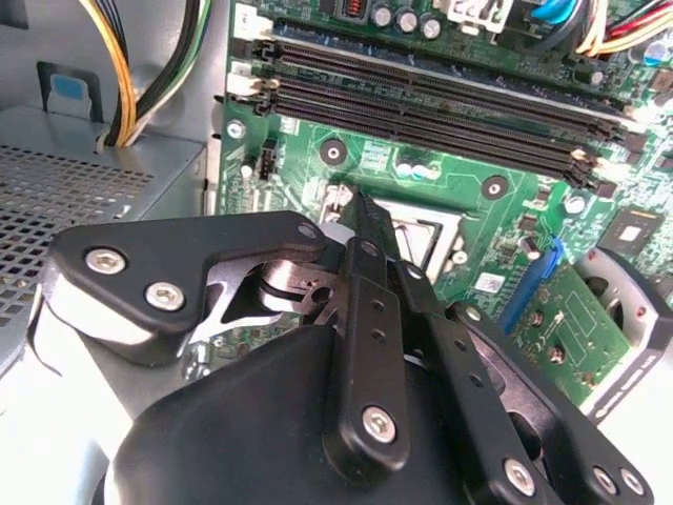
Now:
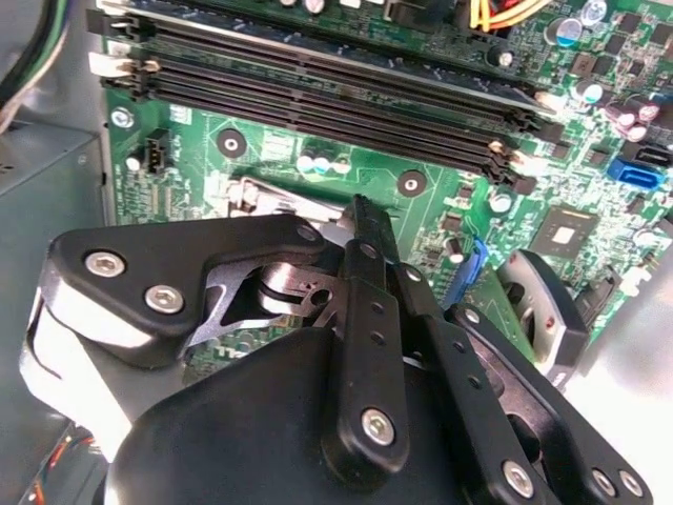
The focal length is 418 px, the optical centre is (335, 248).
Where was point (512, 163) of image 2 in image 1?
[595, 169]
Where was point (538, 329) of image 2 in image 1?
[627, 318]
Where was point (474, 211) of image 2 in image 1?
[549, 213]
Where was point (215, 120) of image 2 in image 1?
[320, 131]
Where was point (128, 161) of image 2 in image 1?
[243, 169]
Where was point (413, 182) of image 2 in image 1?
[496, 186]
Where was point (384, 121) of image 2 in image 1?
[477, 132]
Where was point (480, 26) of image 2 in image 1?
[586, 52]
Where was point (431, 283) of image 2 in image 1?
[503, 279]
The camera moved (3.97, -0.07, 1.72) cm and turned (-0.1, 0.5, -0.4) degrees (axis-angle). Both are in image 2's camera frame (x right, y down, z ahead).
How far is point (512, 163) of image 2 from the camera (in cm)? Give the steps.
Same point in image 1: (595, 169)
Lens distortion: small
With the camera's turn undone = (595, 169) rotated by (0.1, -0.5, 0.4) degrees = (591, 170)
Shift in x = 591 − 512 = 79 px
Pixels from centre = 591 − 335 = 256 px
Depth = (focal length × move right − pixels from centre × move ahead) ÷ shift = (418 × 3.97 − 256 × 1.72) ÷ 79 = (1659.46 − 440.32) ÷ 79 = 1219.14 ÷ 79 = 15.4 cm
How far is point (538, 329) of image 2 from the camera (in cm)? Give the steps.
Same point in image 1: (627, 318)
Lens distortion: small
With the camera's turn undone = (627, 318) rotated by (0.1, -0.5, 0.4) degrees = (621, 319)
Shift in x = 621 − 538 = 83 px
Pixels from centre = 621 − 335 = 286 px
Depth = (focal length × move right − pixels from centre × move ahead) ÷ shift = (418 × 3.97 − 286 × 1.72) ÷ 83 = (1659.46 − 491.92) ÷ 83 = 1167.54 ÷ 83 = 14.1 cm
